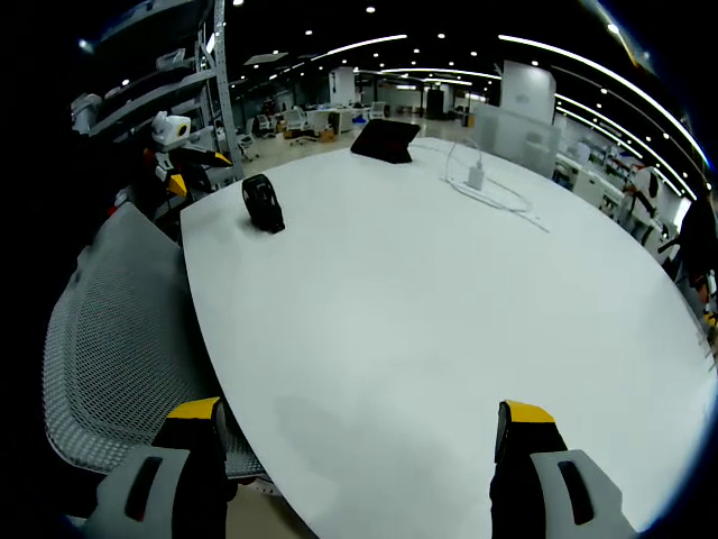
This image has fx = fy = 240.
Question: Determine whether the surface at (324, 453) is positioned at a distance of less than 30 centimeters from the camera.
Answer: yes

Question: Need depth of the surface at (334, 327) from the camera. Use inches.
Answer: 9.0 inches

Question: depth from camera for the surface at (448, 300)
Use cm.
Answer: 24.5 centimeters

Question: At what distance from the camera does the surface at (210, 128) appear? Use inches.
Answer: 40.7 inches

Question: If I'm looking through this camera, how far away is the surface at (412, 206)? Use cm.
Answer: 38.4 centimeters

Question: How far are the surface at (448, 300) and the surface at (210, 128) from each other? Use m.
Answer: 1.656 meters

